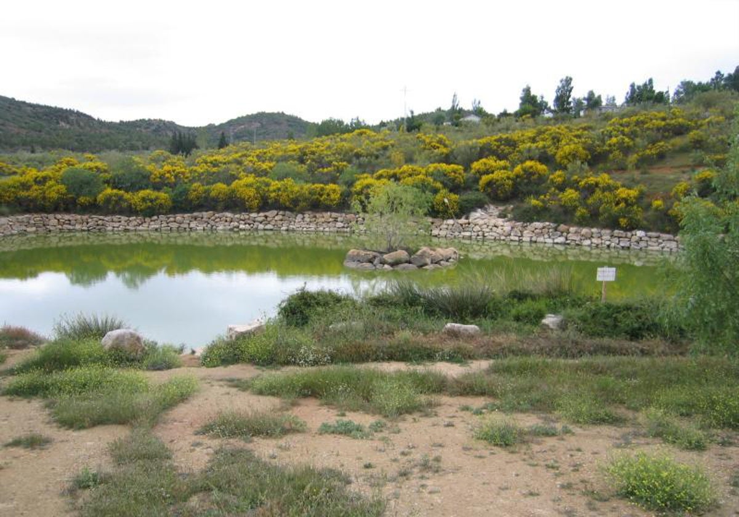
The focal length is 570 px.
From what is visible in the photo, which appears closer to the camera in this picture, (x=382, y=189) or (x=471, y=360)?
(x=471, y=360)

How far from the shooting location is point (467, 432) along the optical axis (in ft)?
17.7

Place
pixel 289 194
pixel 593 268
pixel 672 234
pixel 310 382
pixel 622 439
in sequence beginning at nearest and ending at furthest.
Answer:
pixel 622 439, pixel 310 382, pixel 593 268, pixel 672 234, pixel 289 194

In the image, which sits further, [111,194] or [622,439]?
[111,194]

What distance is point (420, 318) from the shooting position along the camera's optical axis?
33.5ft

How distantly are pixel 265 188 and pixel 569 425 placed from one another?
29.9 metres

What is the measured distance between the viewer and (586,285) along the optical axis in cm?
1513

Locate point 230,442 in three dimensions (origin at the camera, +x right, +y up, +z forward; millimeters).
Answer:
(-1264, -1666, 5125)

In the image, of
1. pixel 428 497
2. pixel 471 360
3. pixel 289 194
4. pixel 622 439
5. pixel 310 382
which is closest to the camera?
pixel 428 497

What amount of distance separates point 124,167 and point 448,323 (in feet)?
102

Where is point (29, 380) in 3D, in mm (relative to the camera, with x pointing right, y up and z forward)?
(-4123, -1481, 6852)

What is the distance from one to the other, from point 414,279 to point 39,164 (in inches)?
1362

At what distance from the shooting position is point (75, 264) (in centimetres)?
2081

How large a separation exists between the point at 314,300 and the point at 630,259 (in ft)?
52.7

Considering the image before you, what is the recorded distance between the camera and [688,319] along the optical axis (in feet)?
18.8

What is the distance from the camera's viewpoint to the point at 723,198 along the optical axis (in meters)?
6.30

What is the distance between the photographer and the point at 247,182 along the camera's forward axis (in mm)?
33969

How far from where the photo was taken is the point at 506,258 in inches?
866

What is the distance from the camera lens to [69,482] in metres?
4.23

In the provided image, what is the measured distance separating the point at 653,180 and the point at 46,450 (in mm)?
29905

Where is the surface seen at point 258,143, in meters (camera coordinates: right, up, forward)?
(-10.01, 10.35, 50.94)

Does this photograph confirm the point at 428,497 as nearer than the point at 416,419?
Yes

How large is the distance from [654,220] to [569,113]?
24835 mm
